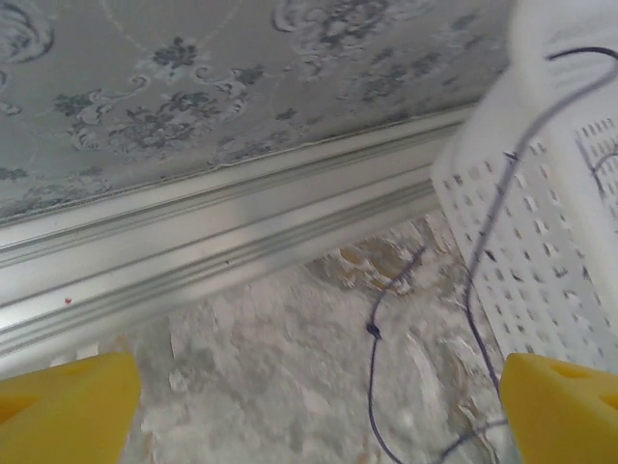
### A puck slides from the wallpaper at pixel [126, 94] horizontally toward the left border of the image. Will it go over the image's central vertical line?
no

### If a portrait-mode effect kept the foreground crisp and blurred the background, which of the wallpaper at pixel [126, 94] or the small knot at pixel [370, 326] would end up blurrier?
the small knot

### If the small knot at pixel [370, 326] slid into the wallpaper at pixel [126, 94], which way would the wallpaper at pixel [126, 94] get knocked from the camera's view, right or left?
left

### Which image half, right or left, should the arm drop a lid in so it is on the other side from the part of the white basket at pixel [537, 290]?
left

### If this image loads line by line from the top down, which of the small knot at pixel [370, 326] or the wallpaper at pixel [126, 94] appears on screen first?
the wallpaper

